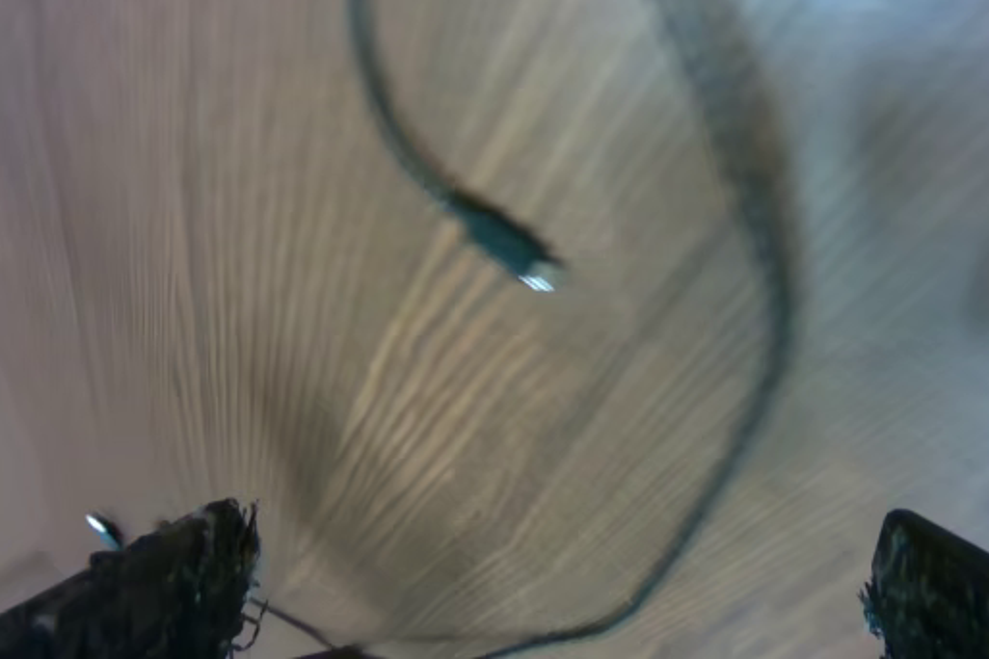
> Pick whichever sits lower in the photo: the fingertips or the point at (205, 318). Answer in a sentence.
In the photo, the fingertips appear lower than the point at (205, 318).
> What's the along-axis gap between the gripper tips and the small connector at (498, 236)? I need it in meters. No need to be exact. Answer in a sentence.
Depth-wise, along the approach, the small connector at (498, 236) lies in front of the fingers by 0.11 m.
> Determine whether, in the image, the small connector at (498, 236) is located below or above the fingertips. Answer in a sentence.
In the image, the small connector at (498, 236) is above the fingertips.
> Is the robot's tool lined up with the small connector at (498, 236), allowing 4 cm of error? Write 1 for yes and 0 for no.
1
